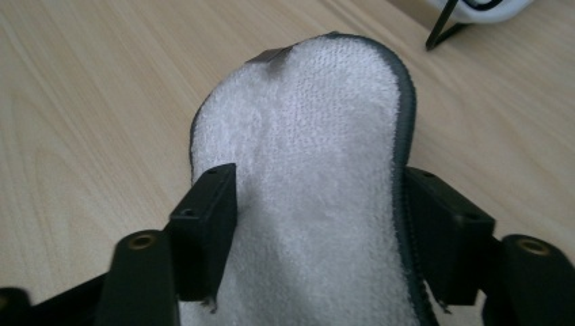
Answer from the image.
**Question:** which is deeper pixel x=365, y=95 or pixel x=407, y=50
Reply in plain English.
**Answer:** It's pixel x=407, y=50.

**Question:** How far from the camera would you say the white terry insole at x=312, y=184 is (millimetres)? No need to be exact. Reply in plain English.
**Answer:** It's roughly 93 millimeters from the lens.

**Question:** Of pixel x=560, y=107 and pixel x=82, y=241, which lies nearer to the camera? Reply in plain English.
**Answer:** Pixel x=82, y=241 is nearer.

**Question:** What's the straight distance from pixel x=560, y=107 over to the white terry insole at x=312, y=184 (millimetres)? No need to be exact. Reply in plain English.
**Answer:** They're about 144 millimeters apart.

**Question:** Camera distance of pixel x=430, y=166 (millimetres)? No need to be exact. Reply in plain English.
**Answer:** Maybe 136 millimeters.

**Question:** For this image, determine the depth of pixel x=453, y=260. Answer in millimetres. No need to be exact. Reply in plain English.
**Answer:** 66 millimeters from the camera.

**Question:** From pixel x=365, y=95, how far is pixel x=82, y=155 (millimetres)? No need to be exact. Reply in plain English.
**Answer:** 136 millimeters

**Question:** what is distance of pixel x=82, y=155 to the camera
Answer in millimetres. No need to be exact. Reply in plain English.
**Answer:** The depth is 143 millimeters.

